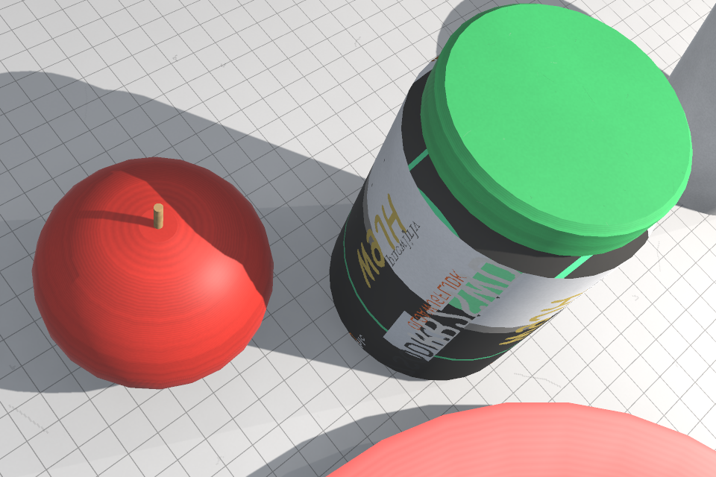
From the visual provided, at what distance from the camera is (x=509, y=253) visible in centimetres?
19.0

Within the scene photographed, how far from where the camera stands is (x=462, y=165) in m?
0.179

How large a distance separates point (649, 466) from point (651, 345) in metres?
0.057

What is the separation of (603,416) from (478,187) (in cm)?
12.8

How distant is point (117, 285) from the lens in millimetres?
205

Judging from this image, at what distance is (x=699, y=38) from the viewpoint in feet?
1.004

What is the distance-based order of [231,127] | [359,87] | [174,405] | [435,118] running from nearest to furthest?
1. [435,118]
2. [174,405]
3. [231,127]
4. [359,87]

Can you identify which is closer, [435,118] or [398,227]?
[435,118]

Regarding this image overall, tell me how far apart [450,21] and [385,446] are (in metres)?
0.206

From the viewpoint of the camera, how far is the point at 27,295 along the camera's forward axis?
260 millimetres

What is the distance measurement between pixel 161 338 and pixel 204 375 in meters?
0.027

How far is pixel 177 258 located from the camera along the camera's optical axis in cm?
20.9

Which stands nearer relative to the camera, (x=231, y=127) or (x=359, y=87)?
(x=231, y=127)

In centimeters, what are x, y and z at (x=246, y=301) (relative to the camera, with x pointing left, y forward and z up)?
(3.2, 22.2, -1.8)

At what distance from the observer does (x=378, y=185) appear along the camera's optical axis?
0.221 meters

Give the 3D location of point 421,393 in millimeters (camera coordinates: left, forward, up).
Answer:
(-23, 277, -56)

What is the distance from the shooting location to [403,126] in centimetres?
20.2

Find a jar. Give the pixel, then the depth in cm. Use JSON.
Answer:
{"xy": [506, 188], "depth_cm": 17.6}
